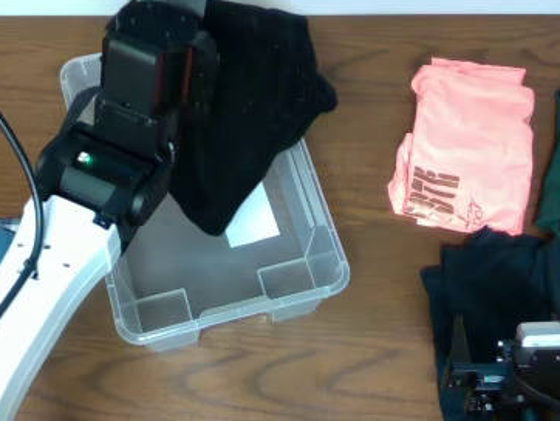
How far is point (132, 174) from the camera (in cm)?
49.2
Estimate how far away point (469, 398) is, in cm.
71.7
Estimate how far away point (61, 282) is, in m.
0.460
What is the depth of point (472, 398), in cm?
71.7
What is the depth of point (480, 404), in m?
0.727
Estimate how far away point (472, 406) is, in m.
0.731
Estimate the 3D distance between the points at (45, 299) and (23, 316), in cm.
1.7
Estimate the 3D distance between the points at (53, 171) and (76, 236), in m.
0.054
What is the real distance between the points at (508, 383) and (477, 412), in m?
0.061
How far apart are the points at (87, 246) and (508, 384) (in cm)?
45.4
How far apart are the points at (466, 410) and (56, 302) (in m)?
0.478
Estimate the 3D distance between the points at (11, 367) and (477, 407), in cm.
50.3
